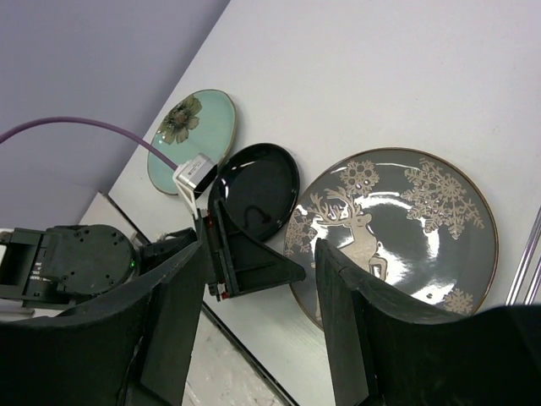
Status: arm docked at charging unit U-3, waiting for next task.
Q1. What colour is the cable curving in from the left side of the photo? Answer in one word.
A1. Purple

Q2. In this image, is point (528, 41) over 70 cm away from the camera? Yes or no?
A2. no

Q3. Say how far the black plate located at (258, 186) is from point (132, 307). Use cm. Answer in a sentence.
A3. The real-world distance between the black plate located at (258, 186) and point (132, 307) is approximately 39.3 cm.

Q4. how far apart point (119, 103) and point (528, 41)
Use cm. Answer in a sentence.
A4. The distance from point (119, 103) to point (528, 41) is 64.8 cm.

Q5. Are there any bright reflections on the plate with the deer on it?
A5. Yes, light is reflecting off its glossy surface in bright patches.

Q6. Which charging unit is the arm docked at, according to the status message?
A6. The arm is docked at charging unit U-3.

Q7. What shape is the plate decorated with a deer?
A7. Round, like a disc

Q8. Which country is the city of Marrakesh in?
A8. Marrakesh is in Morocco.

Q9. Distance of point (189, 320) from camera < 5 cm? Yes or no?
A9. no

